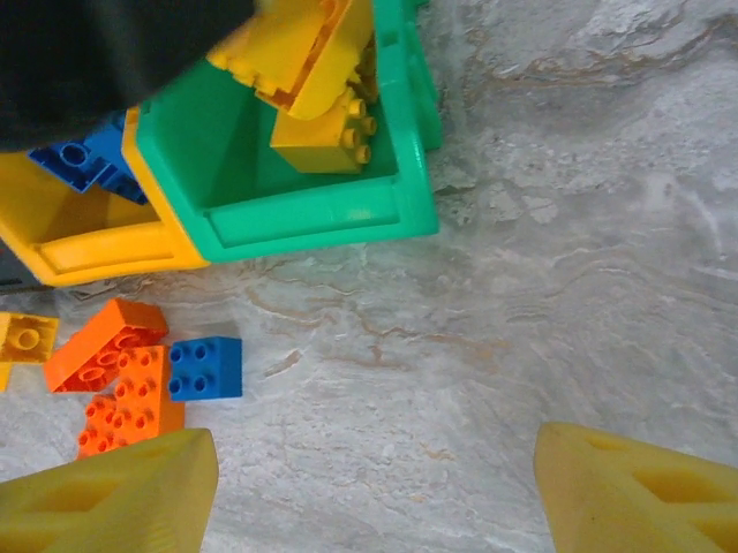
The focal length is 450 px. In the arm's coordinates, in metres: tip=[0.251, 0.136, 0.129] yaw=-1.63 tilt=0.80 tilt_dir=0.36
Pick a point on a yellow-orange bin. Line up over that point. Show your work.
Yellow-orange bin: at (104, 244)
Spot straight below the gripper: (476, 421)
Gap right in the picture ≈ -0.184 m
Gap up in the picture ≈ 0.094 m
Picture right, in the arm's axes = (cos(yaw), sin(yaw)) = (cos(-1.63), sin(-1.63)) = (-0.059, -0.998)
Picture up, in the arm's axes = (-sin(yaw), cos(yaw)) = (0.998, -0.059)
Move = gap right * picture right + gap up * picture up = -0.184 * (-0.059, -0.998) + 0.094 * (0.998, -0.059) = (0.105, 0.178) m
New position = tip + move = (0.251, 0.136) + (0.105, 0.178) = (0.356, 0.314) m
Distance to move = sqrt(0.105^2 + 0.178^2) = 0.207 m
Already lined up (within 0.02 m)? 0.207 >= 0.02, so no
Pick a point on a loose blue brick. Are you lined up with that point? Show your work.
Loose blue brick: at (208, 366)
Spot straight below the gripper: (476, 421)
Gap right in the picture ≈ -0.130 m
Gap up in the picture ≈ 0.028 m
Picture right, in the arm's axes = (cos(yaw), sin(yaw)) = (cos(-1.63), sin(-1.63)) = (-0.059, -0.998)
Picture up, in the arm's axes = (-sin(yaw), cos(yaw)) = (0.998, -0.059)
Move = gap right * picture right + gap up * picture up = -0.130 * (-0.059, -0.998) + 0.028 * (0.998, -0.059) = (0.036, 0.128) m
New position = tip + move = (0.251, 0.136) + (0.036, 0.128) = (0.287, 0.264) m
Distance to move = sqrt(0.036^2 + 0.128^2) = 0.133 m
Lined up (within 0.02 m)? 0.133 >= 0.02, so no
